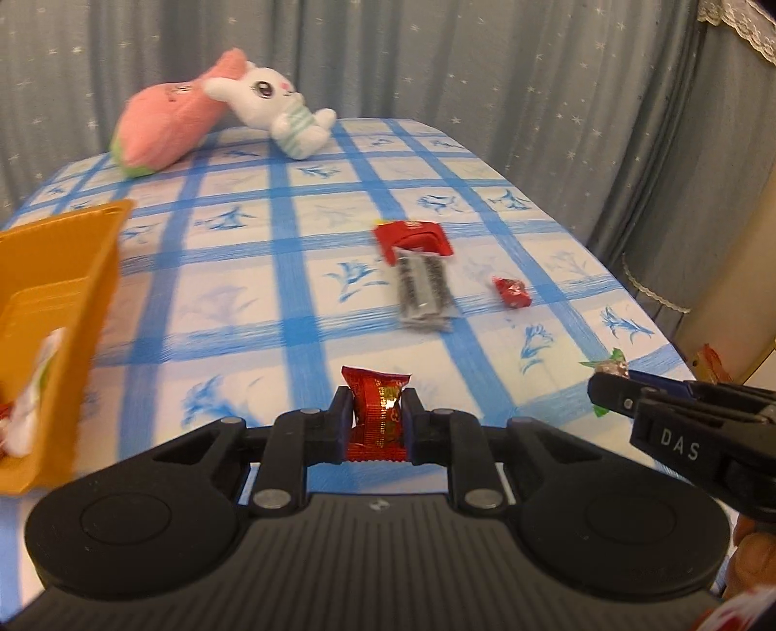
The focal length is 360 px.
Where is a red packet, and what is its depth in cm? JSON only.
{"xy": [412, 239], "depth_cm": 31.9}
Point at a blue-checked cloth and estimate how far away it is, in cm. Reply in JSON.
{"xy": [310, 272], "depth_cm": 30.8}
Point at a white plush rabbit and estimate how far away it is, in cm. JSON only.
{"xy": [271, 107], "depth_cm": 40.7}
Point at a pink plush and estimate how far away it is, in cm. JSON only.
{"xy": [165, 126], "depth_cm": 37.7}
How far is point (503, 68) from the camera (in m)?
0.68
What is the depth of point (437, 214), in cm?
39.4
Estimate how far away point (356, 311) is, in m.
0.28
